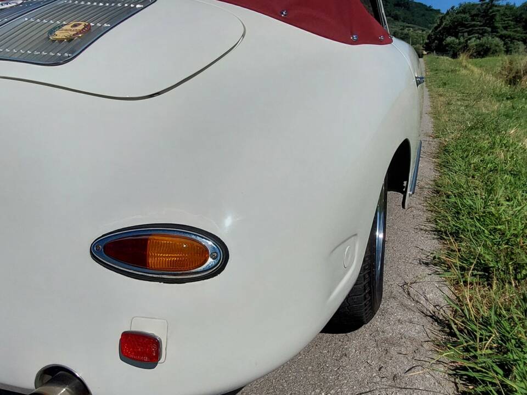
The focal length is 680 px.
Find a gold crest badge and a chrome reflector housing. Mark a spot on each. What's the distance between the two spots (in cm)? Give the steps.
Gold crest badge: pixel (69, 31), depth ~ 100.2 cm
Chrome reflector housing: pixel (161, 275), depth ~ 80.5 cm
Difference in the image plane ~ 37.5 cm
Depth difference = 100.2 - 80.5 = 19.7 cm
Straight-line distance = sqrt(difference in the image plane**2 + depth difference**2) = sqrt(37.5**2 + 19.7**2) = 42.4 cm
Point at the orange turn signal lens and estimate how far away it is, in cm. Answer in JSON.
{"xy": [158, 252], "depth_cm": 80.5}
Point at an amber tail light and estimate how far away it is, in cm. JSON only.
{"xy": [162, 252], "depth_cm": 80.5}
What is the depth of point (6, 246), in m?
0.827
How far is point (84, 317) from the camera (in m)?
0.811
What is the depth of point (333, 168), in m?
0.914
